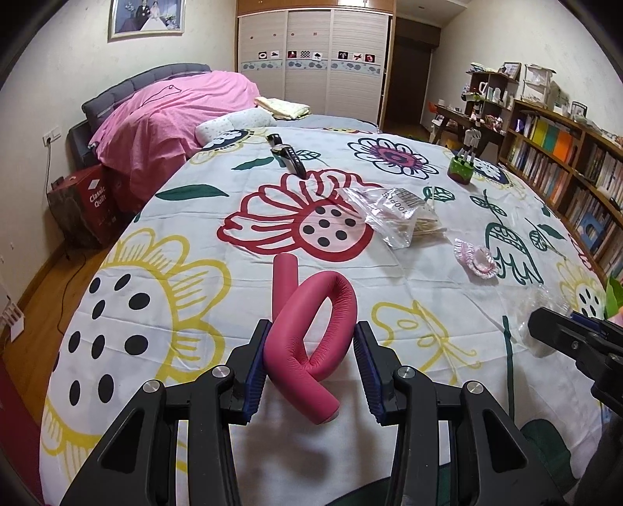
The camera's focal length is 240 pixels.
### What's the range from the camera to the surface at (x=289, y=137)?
394 millimetres

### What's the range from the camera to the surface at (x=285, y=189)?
261 millimetres

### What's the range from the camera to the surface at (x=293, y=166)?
304 millimetres

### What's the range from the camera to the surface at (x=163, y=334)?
136 millimetres

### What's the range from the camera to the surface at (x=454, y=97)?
2457 millimetres

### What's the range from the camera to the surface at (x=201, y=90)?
1270 millimetres

